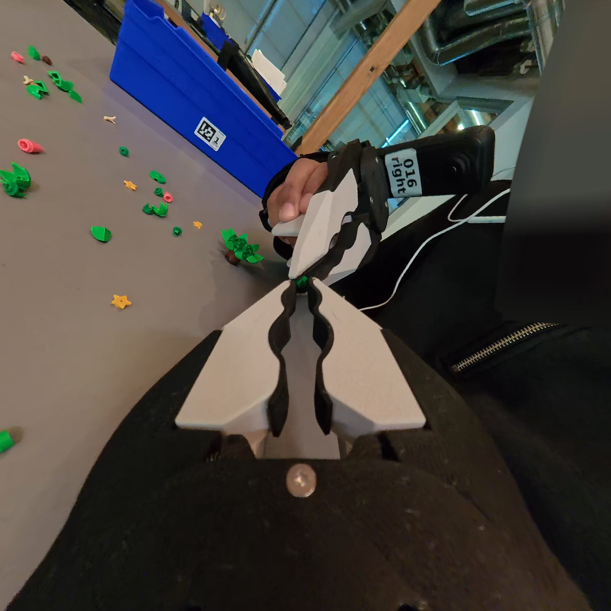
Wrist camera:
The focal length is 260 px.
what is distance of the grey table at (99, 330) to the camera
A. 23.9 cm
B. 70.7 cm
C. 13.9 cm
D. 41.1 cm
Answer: C
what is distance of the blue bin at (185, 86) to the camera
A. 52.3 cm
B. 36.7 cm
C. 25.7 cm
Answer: B
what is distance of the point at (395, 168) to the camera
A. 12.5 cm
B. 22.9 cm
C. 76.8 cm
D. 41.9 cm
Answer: B
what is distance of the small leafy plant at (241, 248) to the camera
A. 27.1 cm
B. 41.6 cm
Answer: A
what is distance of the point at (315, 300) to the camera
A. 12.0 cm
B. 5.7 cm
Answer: A
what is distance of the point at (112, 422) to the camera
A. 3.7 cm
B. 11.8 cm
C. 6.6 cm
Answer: B
